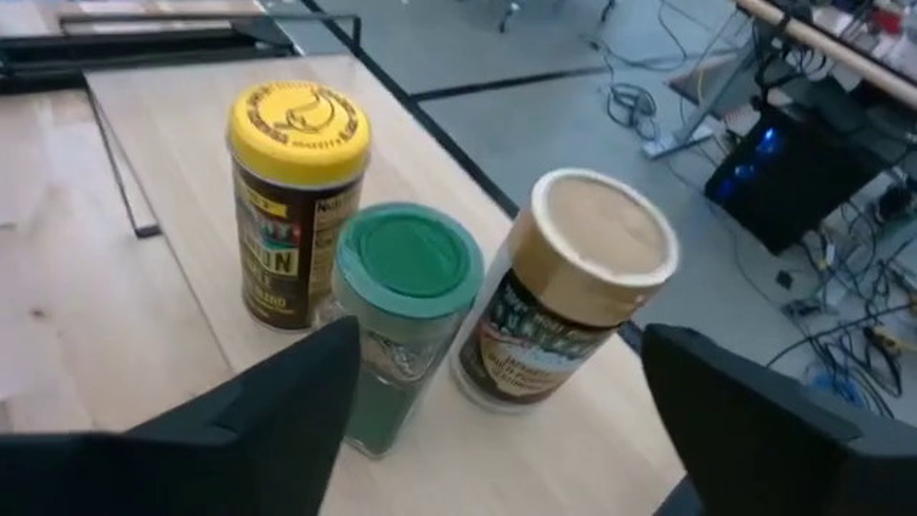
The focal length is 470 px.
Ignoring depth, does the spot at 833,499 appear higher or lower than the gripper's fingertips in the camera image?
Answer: lower
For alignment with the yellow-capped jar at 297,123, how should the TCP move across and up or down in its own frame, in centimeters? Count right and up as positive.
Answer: -6.6, 4.4
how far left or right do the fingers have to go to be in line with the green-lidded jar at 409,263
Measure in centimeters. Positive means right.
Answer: -2.6
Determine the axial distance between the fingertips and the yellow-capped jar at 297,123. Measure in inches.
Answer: 2.7
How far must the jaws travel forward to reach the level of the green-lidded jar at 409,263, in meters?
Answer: 0.032
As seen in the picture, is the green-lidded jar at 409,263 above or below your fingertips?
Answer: above
